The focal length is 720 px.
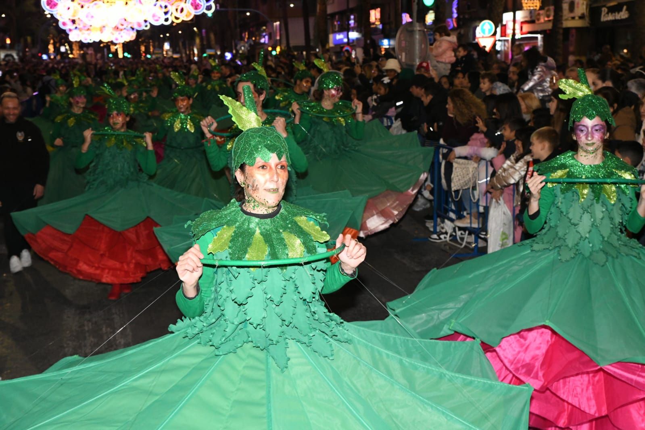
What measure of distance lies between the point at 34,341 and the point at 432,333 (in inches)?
162

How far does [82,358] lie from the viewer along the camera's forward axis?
12.6 feet

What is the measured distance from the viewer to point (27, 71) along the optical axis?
28281mm

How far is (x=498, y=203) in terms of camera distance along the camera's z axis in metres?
8.30

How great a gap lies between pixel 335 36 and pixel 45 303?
50835 millimetres

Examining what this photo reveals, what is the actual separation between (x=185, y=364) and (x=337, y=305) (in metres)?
4.32

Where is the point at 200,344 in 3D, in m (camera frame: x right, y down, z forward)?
(-0.59, 0.63, 3.49)

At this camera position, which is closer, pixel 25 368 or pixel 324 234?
pixel 324 234

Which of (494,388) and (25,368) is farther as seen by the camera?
(25,368)

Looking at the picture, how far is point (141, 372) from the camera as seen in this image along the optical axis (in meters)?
3.36

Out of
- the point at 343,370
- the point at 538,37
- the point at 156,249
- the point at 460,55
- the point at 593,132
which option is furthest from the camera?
the point at 538,37

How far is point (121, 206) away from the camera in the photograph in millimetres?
7836

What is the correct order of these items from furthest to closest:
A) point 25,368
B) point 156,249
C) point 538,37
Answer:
point 538,37 > point 156,249 > point 25,368

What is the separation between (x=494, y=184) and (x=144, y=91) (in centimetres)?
1195

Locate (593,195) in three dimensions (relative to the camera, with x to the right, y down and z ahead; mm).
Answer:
(1815, -131, 4828)

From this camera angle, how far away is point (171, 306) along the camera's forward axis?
7785mm

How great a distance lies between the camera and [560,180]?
4.48 m

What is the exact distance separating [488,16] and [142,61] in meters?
39.6

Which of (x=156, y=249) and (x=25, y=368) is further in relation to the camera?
(x=156, y=249)

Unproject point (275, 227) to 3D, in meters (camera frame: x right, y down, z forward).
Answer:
(-0.24, 0.06, 3.62)

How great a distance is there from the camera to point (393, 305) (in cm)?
545

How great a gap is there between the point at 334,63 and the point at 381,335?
18.1 m

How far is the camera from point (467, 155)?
9055mm
